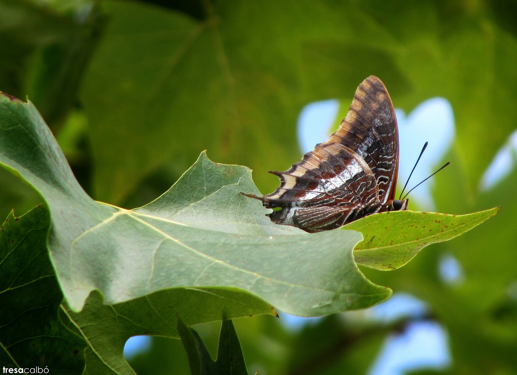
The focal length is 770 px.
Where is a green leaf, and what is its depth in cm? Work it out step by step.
Position in the image: (407, 235)
Edges: (354, 249), (500, 208)
Span in pixels = sqrt((500 - 354)**2 + (249 - 208)**2) = 152 px
True span ~ 4.4 cm
Distance = focal length * true span / span in pixels = 770 * 4.4 / 152 = 22.3 cm
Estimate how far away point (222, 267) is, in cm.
20.9
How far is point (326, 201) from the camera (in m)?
0.308
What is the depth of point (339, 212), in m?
0.306
